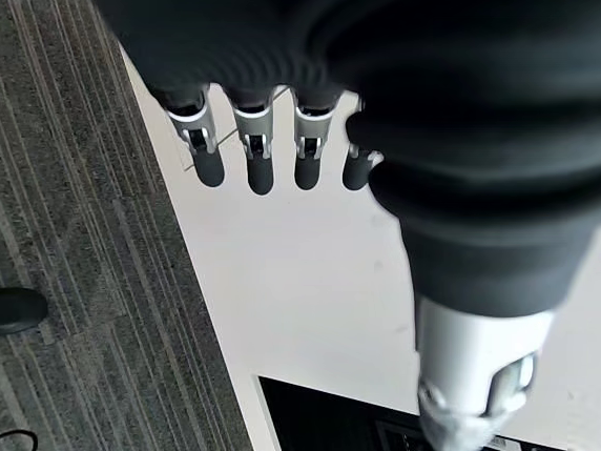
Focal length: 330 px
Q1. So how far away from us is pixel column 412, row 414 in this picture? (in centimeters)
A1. Around 35.6 centimeters.

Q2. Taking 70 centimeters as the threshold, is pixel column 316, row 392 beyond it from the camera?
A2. Nope.

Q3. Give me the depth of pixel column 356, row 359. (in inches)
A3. Around 15.8 inches.

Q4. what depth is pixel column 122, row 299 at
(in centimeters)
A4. Around 57.5 centimeters.

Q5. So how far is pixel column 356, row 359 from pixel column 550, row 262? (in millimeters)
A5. Around 392 millimeters.

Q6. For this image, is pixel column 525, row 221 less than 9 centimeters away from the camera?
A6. Yep.

